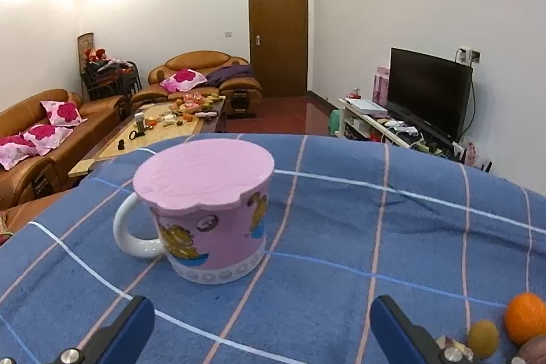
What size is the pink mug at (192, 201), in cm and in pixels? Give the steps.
True size ≈ 11.2 cm
Opposite edges: (184, 278), (199, 140)
Apparent size = sqrt((199 - 184)^2 + (278 - 140)^2) = 139 px
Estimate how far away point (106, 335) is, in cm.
7.4
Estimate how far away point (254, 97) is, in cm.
288.8
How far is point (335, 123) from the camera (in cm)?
236.9
